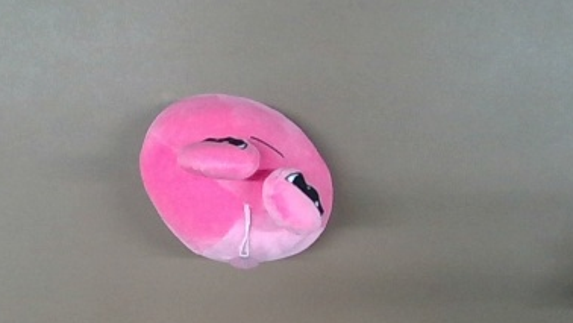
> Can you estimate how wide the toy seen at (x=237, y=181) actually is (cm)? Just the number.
17.8
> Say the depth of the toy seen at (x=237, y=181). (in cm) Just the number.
47.3
